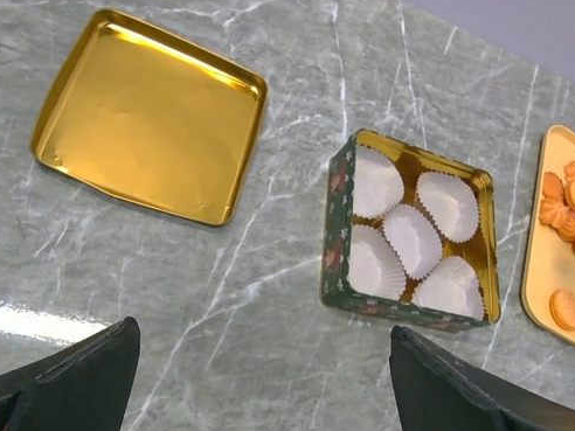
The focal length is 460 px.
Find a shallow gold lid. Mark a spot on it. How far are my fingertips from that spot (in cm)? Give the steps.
Where the fingertips would meet: at (262, 334), depth: about 14.9 cm
Shallow gold lid: at (151, 118), depth: about 42.1 cm
Ahead = object depth - fingertip depth = 42.1 - 14.9 = 27.2 cm
Right of the fingertips: about -11.4 cm
Down from the fingertips: about -16.7 cm
Straight-line distance = sqrt(ahead^2 + right^2 + down^2) = sqrt(27.2^2 + (-11.4)^2 + (-16.7)^2) = 33.9 cm
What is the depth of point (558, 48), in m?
0.65
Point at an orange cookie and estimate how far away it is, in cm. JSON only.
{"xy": [567, 306], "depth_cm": 53.6}
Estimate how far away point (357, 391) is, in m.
0.42
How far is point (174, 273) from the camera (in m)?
0.39
